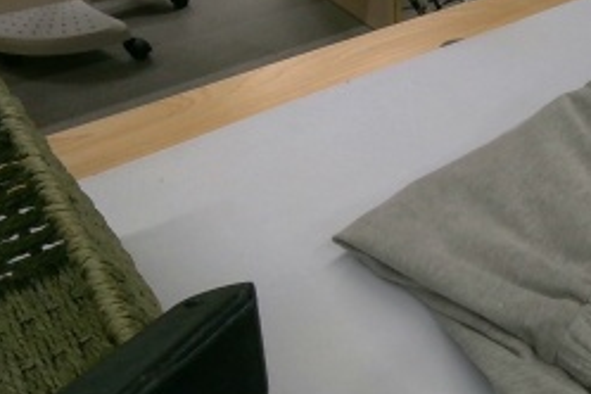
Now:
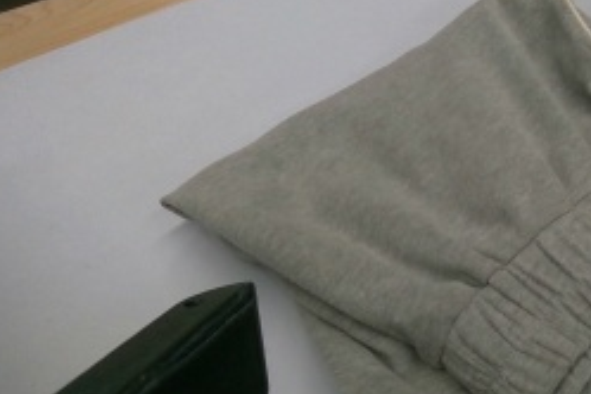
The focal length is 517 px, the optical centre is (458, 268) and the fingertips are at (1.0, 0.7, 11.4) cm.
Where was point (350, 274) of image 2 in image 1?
[489, 291]
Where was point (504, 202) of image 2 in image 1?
out of view
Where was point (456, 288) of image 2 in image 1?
[567, 303]
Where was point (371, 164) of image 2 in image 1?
[485, 217]
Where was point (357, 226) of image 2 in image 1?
[482, 260]
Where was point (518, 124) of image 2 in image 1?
out of view
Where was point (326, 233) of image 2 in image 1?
[464, 263]
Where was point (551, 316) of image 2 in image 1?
out of view
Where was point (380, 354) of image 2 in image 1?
[512, 350]
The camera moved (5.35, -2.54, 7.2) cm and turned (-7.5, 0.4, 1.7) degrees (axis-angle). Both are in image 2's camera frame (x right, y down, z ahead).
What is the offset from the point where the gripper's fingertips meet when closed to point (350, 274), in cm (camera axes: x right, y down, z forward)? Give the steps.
Match in image 1: (489, 291)
Lens distortion: small
With the camera's turn undone = (489, 291) rotated by (7.5, -0.4, -1.7) degrees = (485, 222)
Shift in x = 485 - 350 = 135 px
Pixels from centre = 485 - 458 = 27 px
Depth = (focal length × move right - pixels from centre × move ahead) / shift = (517 × 5.35 - 27 × 7.2) / 135 = (2765.95 - 194.4) / 135 = 2571.55 / 135 = 19.0 cm
Right of the camera = (x - centre x) × depth / focal length = (350 - 458) × 19.0 / 517 = -4.0 cm
Down from the camera = (y - centre y) × depth / focal length = (274 - 268) × 19.0 / 517 = 0.2 cm
Offset = (right, down, depth) - fingertips = (-4.0, 0.2, 19.0) - (1.0, 0.7, 11.4) = (-5.0, -0.5, 7.6) cm
If I closed now, would that point be between the fingertips? no
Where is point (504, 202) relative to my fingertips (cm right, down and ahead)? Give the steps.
Match in image 1: out of view, so can't triangulate
Estimated depth ≈ 21.3 cm
Right of the camera = (x - centre x) × depth / focal length = (504 - 458) × 21.3 / 517 = 1.9 cm
Down from the camera = (y - centre y) × depth / focal length = (202 - 268) × 21.3 / 517 = -2.7 cm
Offset = (right, down, depth) - fingertips = (1.9, -2.7, 21.3) - (1.0, 0.7, 11.4) = (0.9, -3.4, 9.9) cm
If I closed now, would that point be between the fingertips? no
